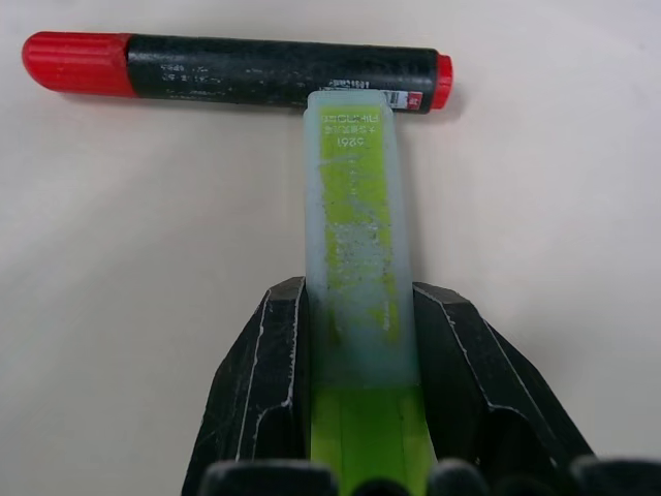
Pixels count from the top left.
[INFO] viewer distance to the slim translucent light-green highlighter at (360, 259) (cm): 8.9
[INFO] dist the spot at (214, 189) to the slim translucent light-green highlighter at (360, 259) (cm): 5.1
[INFO] line length the spot at (559, 278) to the spot at (133, 117) (cm): 13.2
